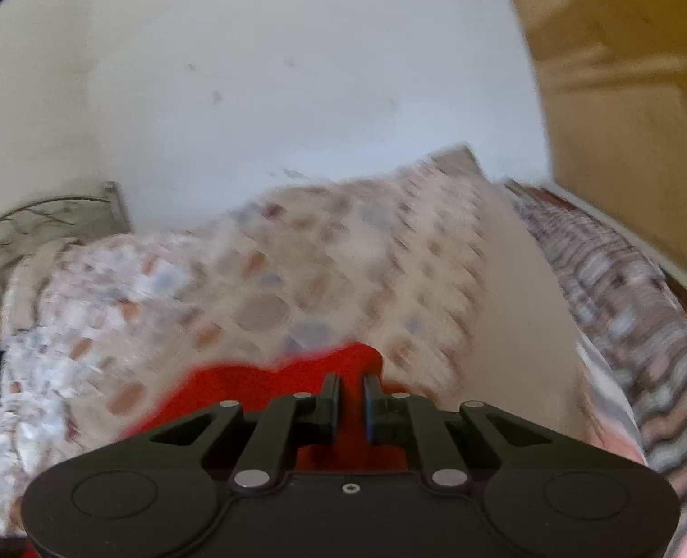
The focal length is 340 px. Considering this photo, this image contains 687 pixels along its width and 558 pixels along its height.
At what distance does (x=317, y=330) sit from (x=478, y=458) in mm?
334

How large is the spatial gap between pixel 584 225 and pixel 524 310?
279 mm

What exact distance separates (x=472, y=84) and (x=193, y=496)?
1419 mm

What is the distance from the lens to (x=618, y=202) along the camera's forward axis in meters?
0.638

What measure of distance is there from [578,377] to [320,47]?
1.432 m

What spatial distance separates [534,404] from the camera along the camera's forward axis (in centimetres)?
21.2

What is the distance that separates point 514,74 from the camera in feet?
3.349

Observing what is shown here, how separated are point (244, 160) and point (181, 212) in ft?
1.638

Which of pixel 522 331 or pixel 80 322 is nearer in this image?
pixel 522 331

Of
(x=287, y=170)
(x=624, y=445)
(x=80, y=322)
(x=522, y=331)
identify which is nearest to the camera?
(x=624, y=445)

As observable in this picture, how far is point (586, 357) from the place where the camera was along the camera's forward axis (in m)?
0.257

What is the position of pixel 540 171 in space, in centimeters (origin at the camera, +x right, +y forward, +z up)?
(80.0, 116.1, 45.5)

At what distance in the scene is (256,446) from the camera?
64mm

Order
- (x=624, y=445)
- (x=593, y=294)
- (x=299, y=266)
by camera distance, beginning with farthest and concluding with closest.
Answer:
(x=299, y=266), (x=593, y=294), (x=624, y=445)

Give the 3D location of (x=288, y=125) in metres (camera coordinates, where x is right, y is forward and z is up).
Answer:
(-0.238, 1.340, 0.668)

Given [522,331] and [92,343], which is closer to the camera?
[522,331]

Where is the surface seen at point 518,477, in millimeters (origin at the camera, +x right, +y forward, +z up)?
(33, 49, -37)

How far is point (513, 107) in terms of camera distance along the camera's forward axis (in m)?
1.083

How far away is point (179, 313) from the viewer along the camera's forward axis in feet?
1.735

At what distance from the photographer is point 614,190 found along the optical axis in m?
0.650

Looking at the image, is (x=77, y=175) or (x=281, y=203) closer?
(x=281, y=203)

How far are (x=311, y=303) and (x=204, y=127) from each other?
4.595 feet

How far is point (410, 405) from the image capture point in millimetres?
88
